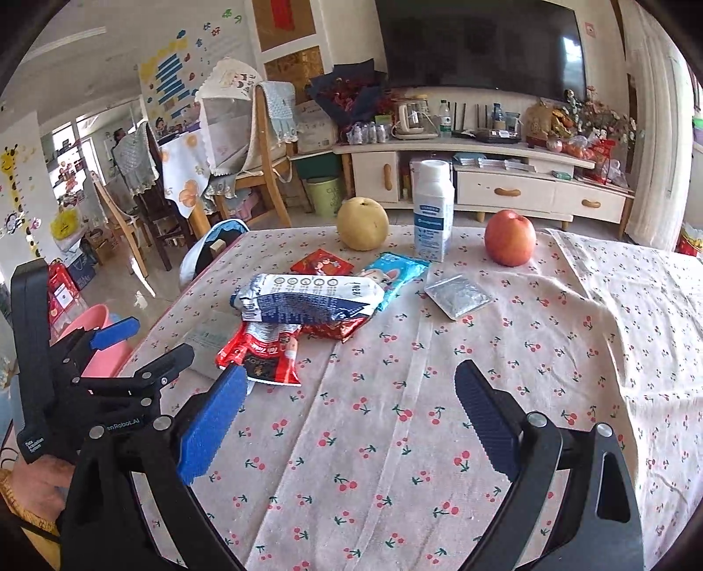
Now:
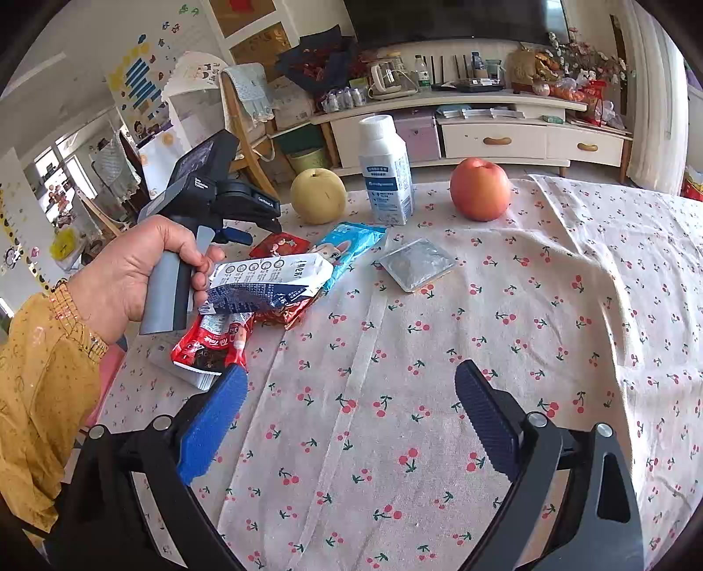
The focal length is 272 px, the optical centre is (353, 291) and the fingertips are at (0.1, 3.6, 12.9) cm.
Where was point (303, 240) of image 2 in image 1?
[347, 263]
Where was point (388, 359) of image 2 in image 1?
[439, 376]
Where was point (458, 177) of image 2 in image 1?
[493, 225]
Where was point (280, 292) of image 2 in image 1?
[342, 307]
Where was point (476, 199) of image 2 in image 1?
[508, 246]
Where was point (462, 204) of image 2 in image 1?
[494, 250]
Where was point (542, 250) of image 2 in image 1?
[560, 294]
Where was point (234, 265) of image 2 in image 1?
[283, 277]
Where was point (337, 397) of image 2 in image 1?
[393, 407]
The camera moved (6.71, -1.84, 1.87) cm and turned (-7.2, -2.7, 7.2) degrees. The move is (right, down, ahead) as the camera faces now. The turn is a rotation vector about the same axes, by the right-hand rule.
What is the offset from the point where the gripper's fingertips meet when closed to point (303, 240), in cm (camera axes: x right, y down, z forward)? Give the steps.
Match in image 1: (347, 263)
Lens distortion: small
Corrected for the turn = (347, 263) rotated by (7.2, 2.7, -7.2) degrees = (354, 228)
Shift in x = 354 − 303 = 51 px
Pixels from centre = 354 − 353 = 1 px
Depth = (focal length × move right − pixels from centre × move ahead) ÷ shift = (272 × 6.71 − 1 × 1.87) ÷ 51 = (1825.12 − 1.87) ÷ 51 = 1823.25 ÷ 51 = 35.8 cm
Right of the camera = (x − centre x) × depth ÷ focal length = (303 − 353) × 35.8 ÷ 272 = -6.6 cm
Down from the camera = (y − centre y) × depth ÷ focal length = (240 − 291) × 35.8 ÷ 272 = -6.7 cm
From the fingertips = (right, down, depth) − fingertips = (-6.6, -6.7, 35.8) − (0.1, 3.6, 12.9) = (-6.7, -10.3, 22.9) cm
Would the fingertips close on that exact spot? no
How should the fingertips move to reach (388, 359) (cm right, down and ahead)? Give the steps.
Match in image 1: (439, 376)
Lens distortion: too large to triangulate
Estimated depth ≈ 21.3 cm
Right of the camera ≈ 2.8 cm
Down from the camera ≈ 5.6 cm
From the fingertips = (right, down, depth) − fingertips = (2.8, 5.6, 21.3) − (0.1, 3.6, 12.9) = (2.7, 2.0, 8.4) cm
Would the fingertips close on that exact spot? no
